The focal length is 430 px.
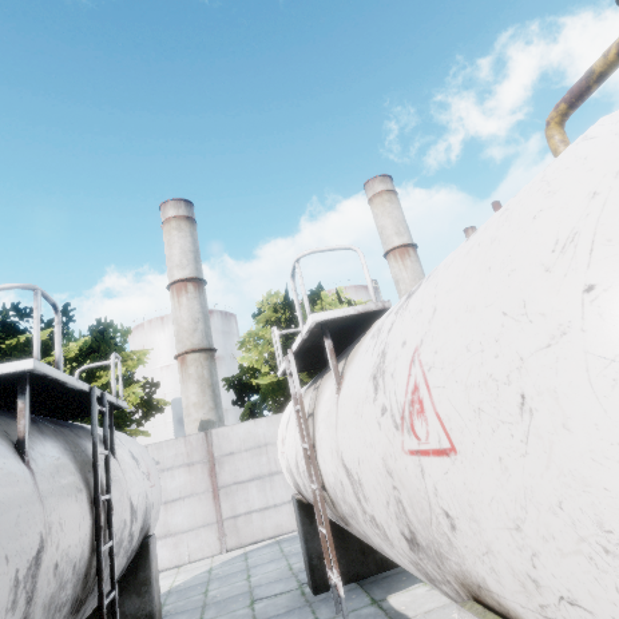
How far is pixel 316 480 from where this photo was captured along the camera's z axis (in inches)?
230

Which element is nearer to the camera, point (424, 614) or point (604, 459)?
point (604, 459)

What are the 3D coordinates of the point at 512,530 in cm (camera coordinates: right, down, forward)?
(86, 91, 190)

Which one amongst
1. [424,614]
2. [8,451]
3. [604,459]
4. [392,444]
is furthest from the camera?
[424,614]

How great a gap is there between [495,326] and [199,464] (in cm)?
1509

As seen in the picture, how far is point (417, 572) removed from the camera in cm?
389

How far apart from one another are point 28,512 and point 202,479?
40.0 ft

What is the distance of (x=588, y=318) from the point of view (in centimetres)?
149

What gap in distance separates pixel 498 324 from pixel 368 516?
307 centimetres

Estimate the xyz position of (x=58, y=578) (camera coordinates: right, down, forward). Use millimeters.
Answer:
(-2274, 2400, 4205)

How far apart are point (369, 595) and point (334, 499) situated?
381 centimetres

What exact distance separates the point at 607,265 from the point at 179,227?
228 feet

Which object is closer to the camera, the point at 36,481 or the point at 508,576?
the point at 508,576

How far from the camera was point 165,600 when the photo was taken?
1109cm

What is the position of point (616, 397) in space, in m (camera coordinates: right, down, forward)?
(0.98, 0.27, 1.39)

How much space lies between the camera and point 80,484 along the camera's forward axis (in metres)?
5.15

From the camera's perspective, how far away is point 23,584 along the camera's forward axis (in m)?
3.52

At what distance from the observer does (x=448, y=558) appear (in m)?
2.75

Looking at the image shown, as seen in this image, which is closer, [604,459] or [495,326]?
[604,459]

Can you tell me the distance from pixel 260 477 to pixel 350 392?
1226 centimetres

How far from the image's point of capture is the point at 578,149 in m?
1.91

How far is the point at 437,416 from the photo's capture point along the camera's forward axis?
2379mm

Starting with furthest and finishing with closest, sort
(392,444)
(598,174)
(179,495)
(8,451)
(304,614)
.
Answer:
1. (179,495)
2. (304,614)
3. (8,451)
4. (392,444)
5. (598,174)
